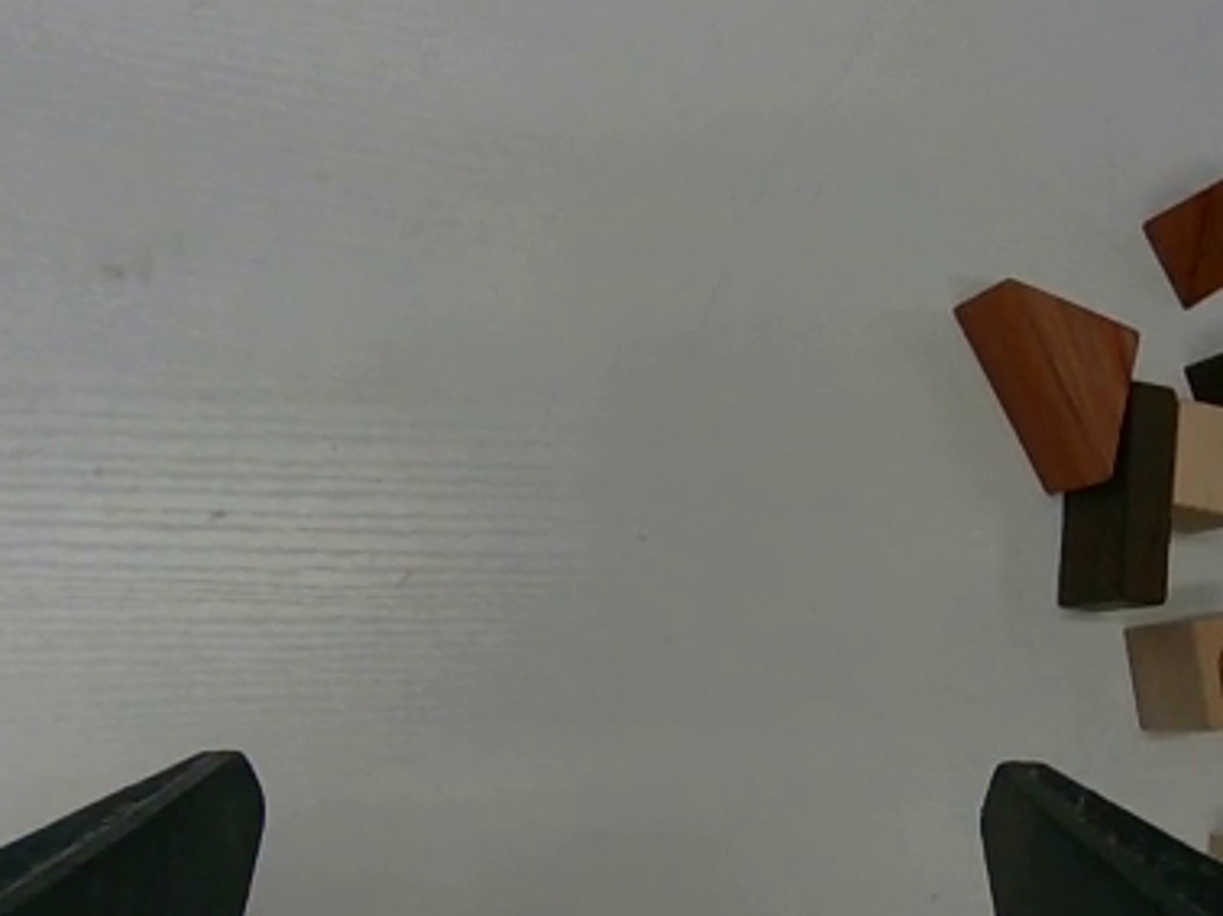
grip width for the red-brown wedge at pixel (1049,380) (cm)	4
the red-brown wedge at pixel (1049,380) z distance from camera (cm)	33
